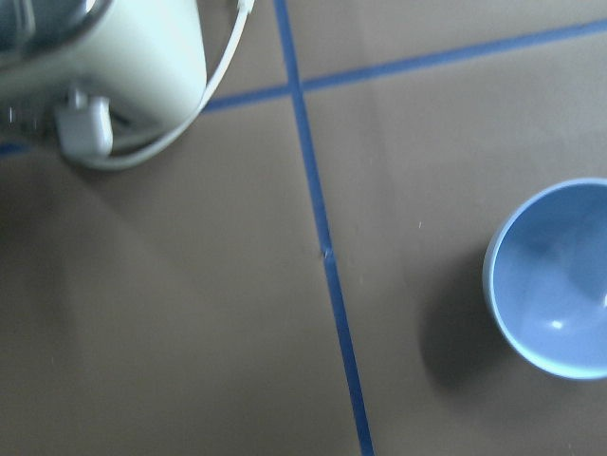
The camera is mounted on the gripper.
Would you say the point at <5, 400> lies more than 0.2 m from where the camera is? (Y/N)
Y

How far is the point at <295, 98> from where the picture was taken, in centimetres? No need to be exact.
36 cm

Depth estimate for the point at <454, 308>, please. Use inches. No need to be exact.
14 in

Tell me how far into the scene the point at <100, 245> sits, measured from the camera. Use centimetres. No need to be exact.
36 cm

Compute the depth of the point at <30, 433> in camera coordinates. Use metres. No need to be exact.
0.36 m

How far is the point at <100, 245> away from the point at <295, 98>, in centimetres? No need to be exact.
20 cm

